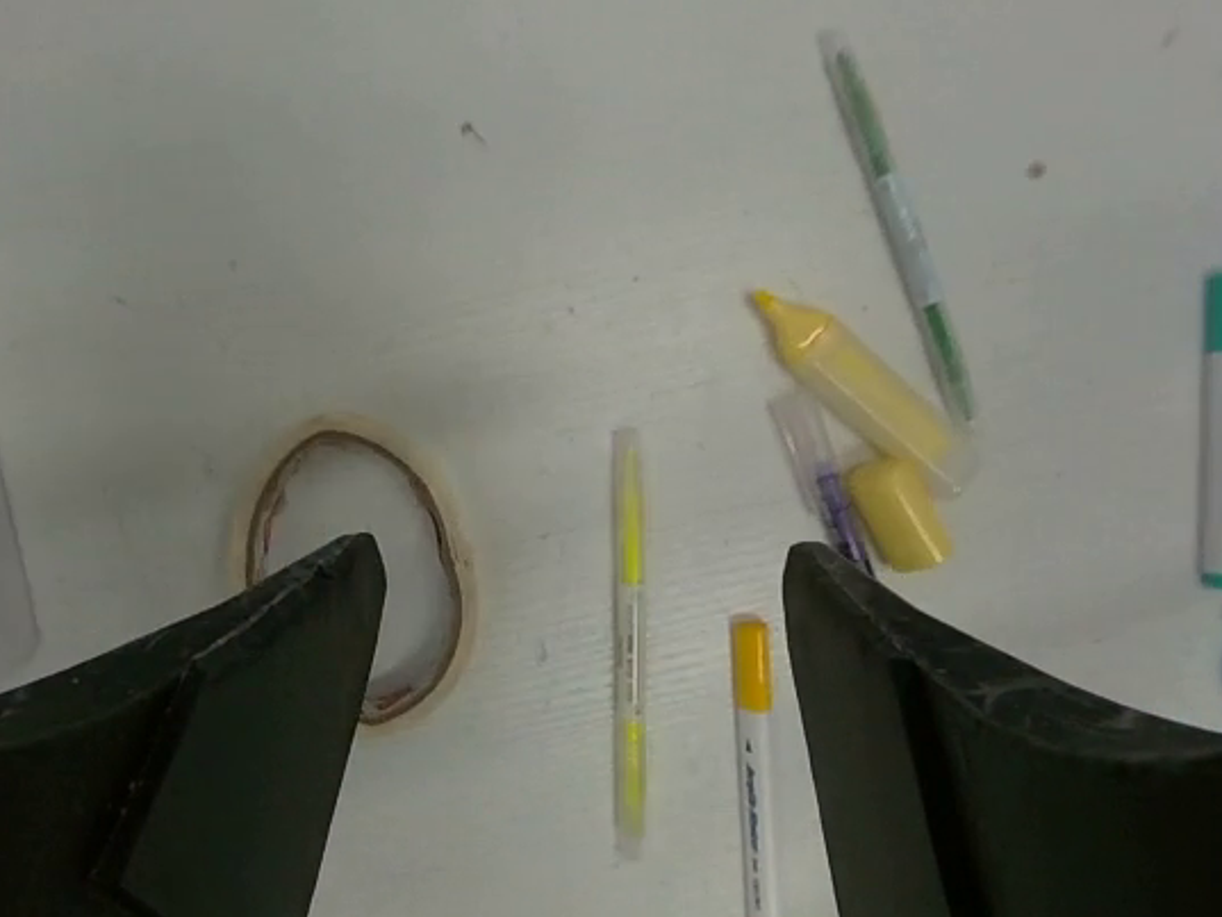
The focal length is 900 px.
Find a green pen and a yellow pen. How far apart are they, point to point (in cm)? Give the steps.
Green pen: pixel (859, 110), depth ≈ 31.4 cm
Yellow pen: pixel (631, 736), depth ≈ 31.7 cm
Gap across the image ≈ 23.6 cm
Depth gap = 31.7 − 31.4 = 0.3 cm
Total distance = √(gap across the image² + depth gap²) = √(23.6² + 0.3²) = 23.6 cm
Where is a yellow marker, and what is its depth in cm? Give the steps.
Location: (822, 353)
Edges: (754, 296), (966, 481)
Apparent span = √((966 − 754)² + (481 − 296)²) = 281 px
Real span ≈ 10.4 cm
Depth = focal length × real span ÷ apparent span = 900 × 10.4 ÷ 281 = 33.3 cm
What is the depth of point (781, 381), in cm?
32.1
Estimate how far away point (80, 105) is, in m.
0.280
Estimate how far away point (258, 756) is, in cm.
10.0
